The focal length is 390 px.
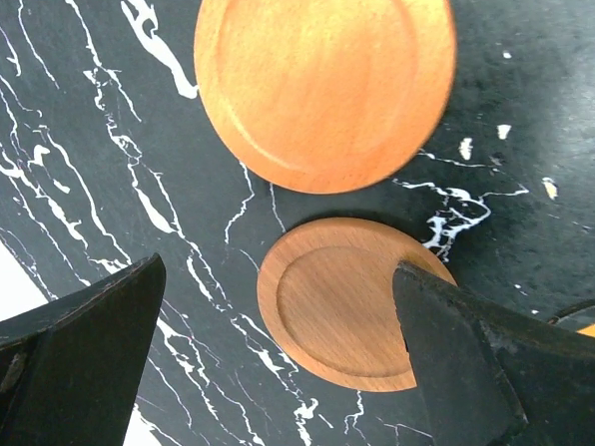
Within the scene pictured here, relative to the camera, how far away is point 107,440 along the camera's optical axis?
102mm

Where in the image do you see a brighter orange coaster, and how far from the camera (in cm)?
(324, 78), 13.0 cm

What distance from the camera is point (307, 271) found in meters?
0.166

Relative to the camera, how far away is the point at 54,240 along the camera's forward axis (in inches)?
9.45

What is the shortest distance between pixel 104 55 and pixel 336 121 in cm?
10.8

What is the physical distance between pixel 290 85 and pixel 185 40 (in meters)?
0.048

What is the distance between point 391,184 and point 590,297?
7.8cm

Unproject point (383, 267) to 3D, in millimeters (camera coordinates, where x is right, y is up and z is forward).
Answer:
(33, -17, 153)

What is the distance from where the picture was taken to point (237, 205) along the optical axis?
17.6 centimetres

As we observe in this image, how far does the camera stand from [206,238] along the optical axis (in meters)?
0.192

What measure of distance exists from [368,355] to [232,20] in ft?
0.477

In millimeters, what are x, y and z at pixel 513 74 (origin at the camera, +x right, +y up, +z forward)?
(64, 44, 117)

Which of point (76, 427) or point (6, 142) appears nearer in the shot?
point (76, 427)

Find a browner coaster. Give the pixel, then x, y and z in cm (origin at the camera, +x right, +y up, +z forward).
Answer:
(353, 317), at (2.4, -4.0, 16.9)

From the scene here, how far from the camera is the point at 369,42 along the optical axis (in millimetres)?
120

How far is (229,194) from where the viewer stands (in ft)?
0.571

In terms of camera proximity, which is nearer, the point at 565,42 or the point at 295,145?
the point at 565,42

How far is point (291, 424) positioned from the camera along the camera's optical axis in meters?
0.236

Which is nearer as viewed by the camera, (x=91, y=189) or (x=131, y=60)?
(x=131, y=60)
